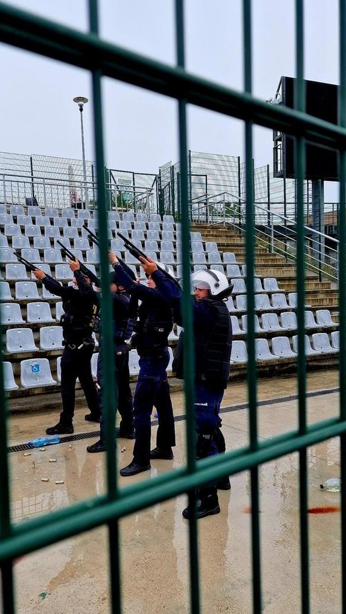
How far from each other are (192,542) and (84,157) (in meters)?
17.3

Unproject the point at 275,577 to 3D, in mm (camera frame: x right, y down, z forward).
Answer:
(561, 1476, 2537)

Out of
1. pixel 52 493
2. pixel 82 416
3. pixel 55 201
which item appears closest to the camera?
pixel 52 493

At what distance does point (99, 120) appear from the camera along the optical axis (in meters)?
0.84

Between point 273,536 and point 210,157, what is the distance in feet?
45.6

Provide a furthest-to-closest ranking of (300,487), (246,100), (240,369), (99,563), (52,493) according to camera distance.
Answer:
(240,369) > (52,493) > (99,563) > (300,487) > (246,100)

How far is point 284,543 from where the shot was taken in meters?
2.88

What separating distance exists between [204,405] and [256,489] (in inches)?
90.2

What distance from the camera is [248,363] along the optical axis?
43.5 inches

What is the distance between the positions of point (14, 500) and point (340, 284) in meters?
3.06

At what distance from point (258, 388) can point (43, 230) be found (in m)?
6.40

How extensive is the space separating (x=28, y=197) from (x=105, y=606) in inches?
529

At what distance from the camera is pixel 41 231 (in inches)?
425

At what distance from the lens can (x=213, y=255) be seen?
1036 cm

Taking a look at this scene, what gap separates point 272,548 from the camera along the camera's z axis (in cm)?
282

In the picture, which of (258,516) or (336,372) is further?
(336,372)

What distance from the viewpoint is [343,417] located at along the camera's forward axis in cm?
133

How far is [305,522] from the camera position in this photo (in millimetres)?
1294

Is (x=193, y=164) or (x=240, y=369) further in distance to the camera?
(x=193, y=164)

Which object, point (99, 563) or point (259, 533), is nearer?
point (259, 533)

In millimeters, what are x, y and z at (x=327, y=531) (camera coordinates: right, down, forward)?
(992, 1444, 3001)

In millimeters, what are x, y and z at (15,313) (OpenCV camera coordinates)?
(-2315, 98, 6917)

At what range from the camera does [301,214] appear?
4.14 ft
